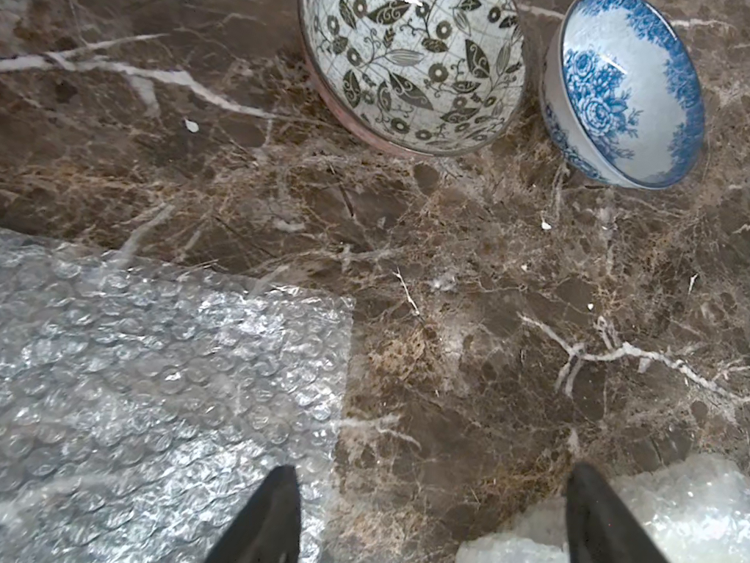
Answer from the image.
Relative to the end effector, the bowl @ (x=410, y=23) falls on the left.
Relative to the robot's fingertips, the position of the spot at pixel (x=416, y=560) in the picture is lower.
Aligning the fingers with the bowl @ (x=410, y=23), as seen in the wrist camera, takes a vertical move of 2.1 inches up.
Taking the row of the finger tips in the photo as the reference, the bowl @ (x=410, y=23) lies above it.
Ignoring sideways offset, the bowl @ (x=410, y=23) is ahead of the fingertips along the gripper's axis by 9.0 inches.
